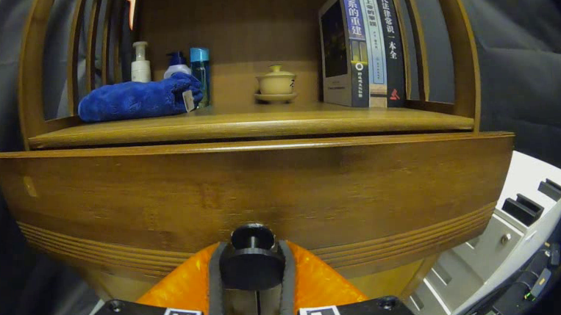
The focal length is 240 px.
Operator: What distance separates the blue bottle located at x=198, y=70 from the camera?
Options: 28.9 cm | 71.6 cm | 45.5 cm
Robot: 45.5 cm
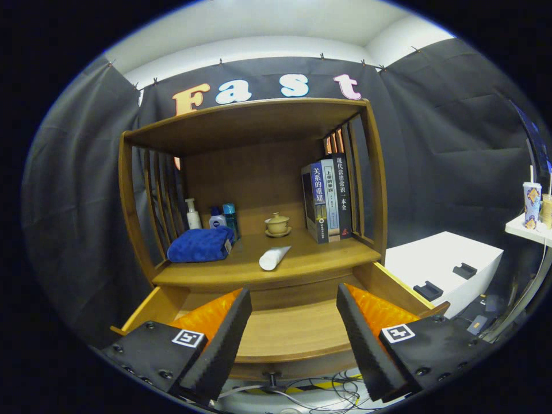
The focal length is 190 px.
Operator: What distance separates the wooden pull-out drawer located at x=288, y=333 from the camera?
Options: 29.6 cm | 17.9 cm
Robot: 29.6 cm
